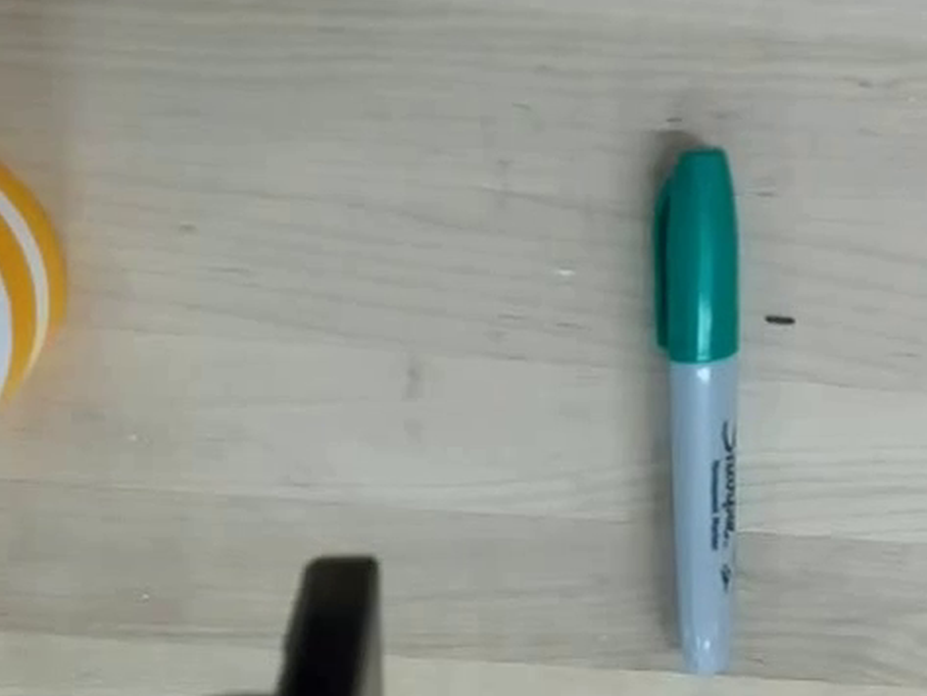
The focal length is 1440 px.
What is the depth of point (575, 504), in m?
0.384
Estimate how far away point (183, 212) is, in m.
0.356
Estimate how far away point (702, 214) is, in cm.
34.6
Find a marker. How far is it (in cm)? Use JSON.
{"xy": [698, 200], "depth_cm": 34.6}
